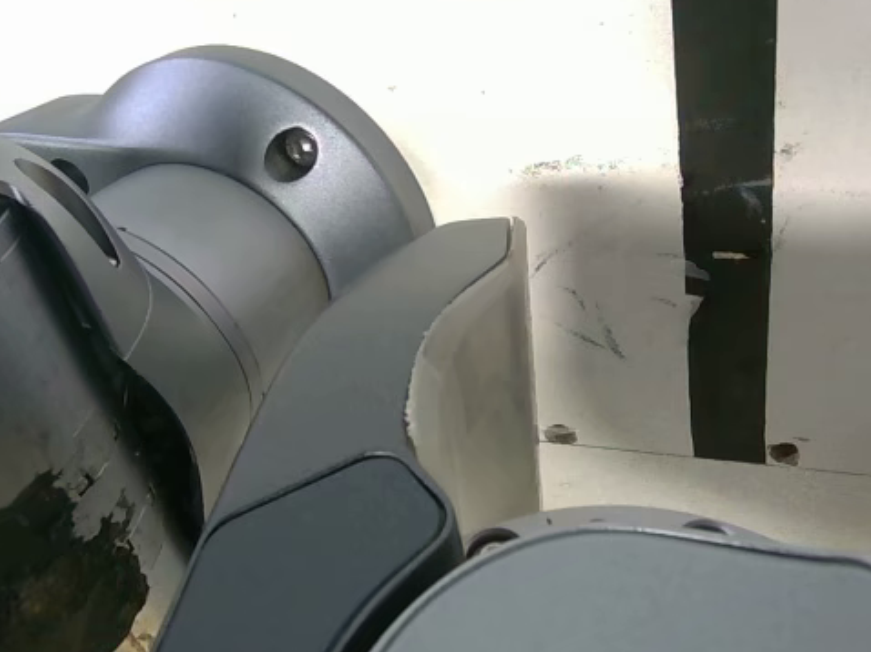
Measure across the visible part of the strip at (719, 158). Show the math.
Actual span ≈ 2.0 cm
Opposite edges: (677, 158), (772, 160)
Apparent span = √((772 − 677)² + (160 − 158)²) = 95 px
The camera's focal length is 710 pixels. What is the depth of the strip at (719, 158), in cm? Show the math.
Distance from the camera = focal length × actual span / apparent span = 710 × 2.0 / 95 = 14.9 cm
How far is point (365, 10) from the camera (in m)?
0.16
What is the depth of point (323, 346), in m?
0.09
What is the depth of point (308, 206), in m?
0.18
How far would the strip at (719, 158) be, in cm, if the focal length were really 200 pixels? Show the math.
Distance from the camera = focal length × actual span / apparent span = 200 × 2.0 / 95 = 4.2 cm
